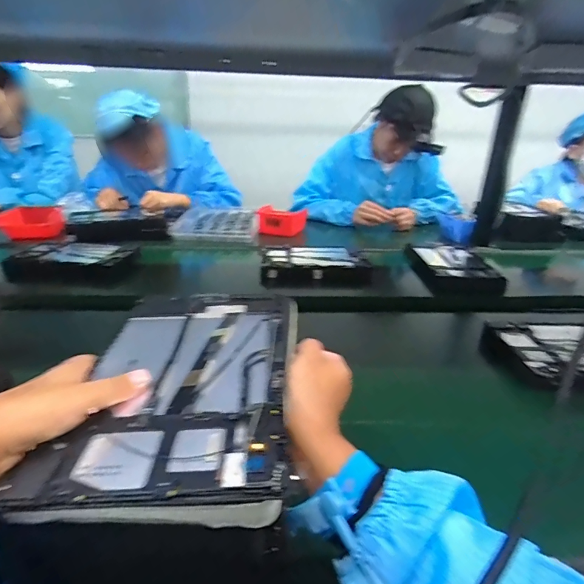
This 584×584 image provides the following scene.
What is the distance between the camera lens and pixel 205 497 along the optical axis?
19.7 centimetres

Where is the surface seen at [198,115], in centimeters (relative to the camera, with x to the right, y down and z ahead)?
(-49.6, -93.9, 205.0)

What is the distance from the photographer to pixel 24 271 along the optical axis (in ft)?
2.786

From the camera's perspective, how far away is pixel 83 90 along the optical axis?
6.797 ft

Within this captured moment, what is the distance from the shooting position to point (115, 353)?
0.318 metres

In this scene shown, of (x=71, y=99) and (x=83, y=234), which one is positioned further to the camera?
(x=71, y=99)

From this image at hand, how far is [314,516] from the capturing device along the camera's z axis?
23.6cm

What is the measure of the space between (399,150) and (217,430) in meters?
1.114

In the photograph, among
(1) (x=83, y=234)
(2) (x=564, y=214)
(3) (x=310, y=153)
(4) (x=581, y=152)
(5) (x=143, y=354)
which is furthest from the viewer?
(3) (x=310, y=153)

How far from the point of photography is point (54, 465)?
214mm

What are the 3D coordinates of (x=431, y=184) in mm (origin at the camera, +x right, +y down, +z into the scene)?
(468, -362, 1293)

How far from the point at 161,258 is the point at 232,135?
1318 millimetres

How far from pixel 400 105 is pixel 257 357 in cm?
109.1

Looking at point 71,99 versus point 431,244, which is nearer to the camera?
point 431,244

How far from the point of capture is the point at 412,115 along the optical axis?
117.1 cm

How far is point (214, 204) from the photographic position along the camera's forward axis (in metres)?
1.268

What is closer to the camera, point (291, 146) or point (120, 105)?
point (120, 105)

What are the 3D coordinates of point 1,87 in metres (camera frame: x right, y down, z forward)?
(-0.846, -0.597, 1.122)

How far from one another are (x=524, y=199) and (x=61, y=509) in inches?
63.93

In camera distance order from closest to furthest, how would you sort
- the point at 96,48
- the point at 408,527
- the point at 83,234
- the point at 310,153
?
the point at 408,527, the point at 96,48, the point at 83,234, the point at 310,153

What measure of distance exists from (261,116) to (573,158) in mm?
1353

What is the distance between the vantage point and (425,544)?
0.203 meters

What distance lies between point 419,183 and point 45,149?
127.0 centimetres
